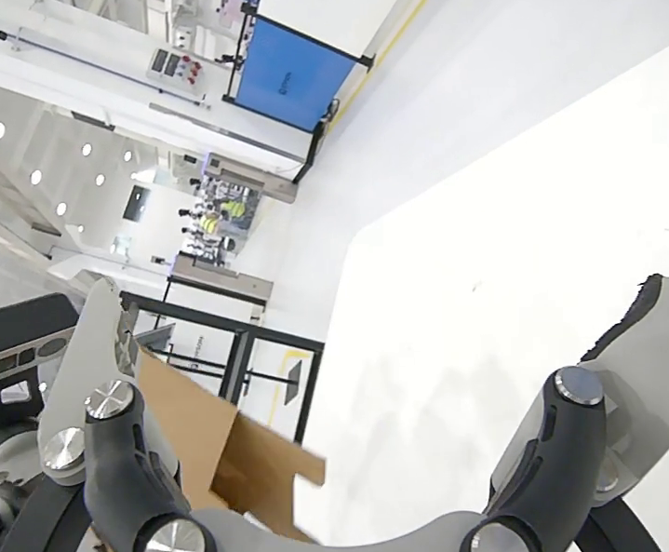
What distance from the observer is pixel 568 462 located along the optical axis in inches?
2.59

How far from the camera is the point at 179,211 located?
5.361 meters

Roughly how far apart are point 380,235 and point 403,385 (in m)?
0.249

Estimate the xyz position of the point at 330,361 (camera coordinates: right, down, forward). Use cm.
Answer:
(-1.8, 13.9, 69.9)

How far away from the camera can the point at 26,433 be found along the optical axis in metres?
0.295

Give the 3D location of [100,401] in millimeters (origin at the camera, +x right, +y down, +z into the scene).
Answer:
(-46, 25, 88)

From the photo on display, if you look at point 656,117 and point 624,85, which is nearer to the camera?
point 656,117

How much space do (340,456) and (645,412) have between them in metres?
0.537

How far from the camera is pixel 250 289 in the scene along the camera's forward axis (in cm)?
453.9

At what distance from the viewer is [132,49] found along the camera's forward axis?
366.4cm

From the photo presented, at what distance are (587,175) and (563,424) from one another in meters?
0.270

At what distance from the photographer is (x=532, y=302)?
12.34 inches

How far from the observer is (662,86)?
0.245 metres

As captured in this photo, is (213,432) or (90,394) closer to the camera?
(90,394)

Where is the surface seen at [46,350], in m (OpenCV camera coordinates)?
(-0.183, 0.048, 0.287)

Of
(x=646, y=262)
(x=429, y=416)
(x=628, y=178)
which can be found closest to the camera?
(x=646, y=262)

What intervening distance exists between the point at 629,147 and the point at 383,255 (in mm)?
377

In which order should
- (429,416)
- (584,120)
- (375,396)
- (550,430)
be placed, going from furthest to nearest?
(375,396) > (429,416) > (584,120) > (550,430)

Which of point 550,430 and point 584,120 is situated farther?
point 584,120

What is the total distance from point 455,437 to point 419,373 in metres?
0.090

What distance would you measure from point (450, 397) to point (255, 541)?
34.1cm

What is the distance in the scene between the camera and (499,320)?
344mm

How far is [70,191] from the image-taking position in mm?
5425
